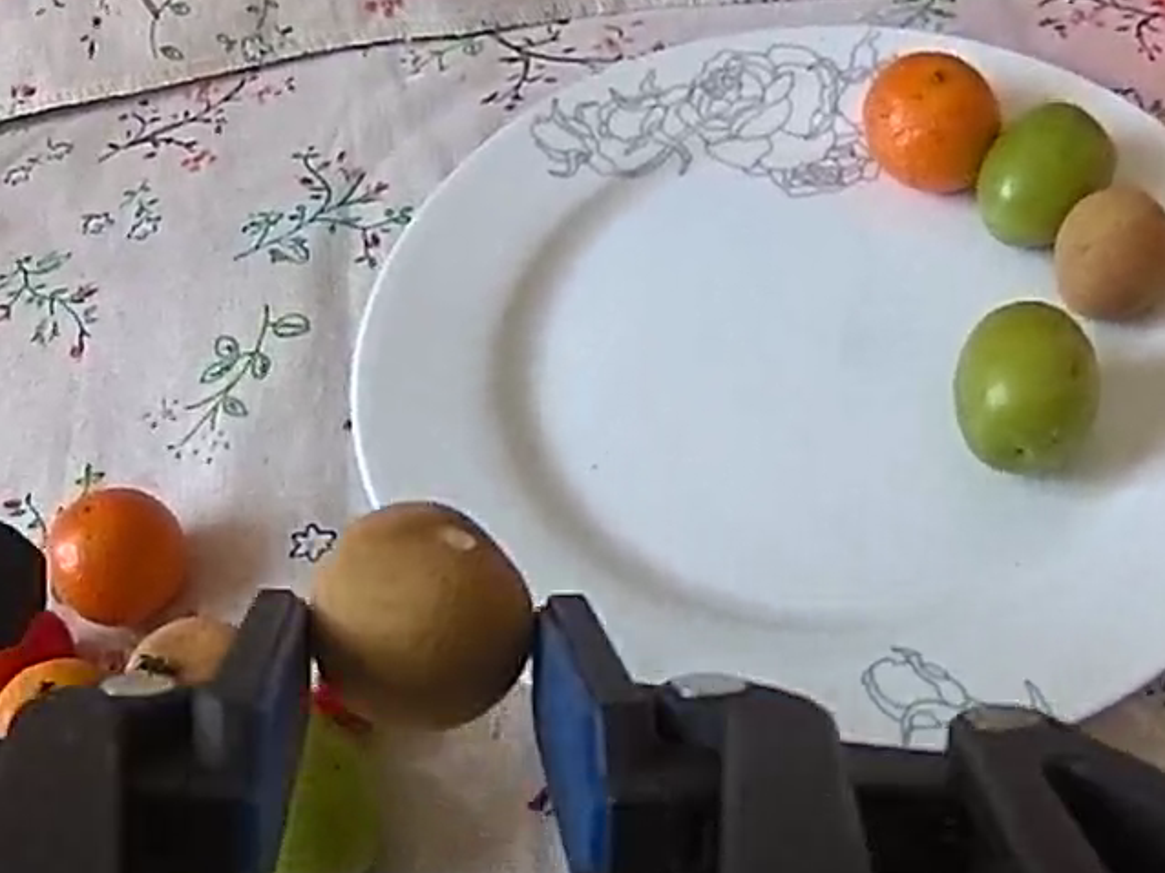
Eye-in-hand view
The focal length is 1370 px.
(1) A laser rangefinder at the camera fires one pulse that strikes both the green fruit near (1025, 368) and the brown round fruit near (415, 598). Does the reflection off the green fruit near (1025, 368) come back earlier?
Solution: No
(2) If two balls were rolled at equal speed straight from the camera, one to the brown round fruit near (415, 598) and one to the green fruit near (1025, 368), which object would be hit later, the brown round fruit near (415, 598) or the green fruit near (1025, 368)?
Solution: The green fruit
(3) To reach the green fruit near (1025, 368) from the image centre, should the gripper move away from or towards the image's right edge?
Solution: Towards
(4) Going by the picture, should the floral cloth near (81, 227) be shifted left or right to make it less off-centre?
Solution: Right
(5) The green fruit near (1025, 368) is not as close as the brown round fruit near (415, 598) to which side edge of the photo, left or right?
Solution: Left
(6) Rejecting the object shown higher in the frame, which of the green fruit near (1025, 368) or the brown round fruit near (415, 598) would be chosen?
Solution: The brown round fruit
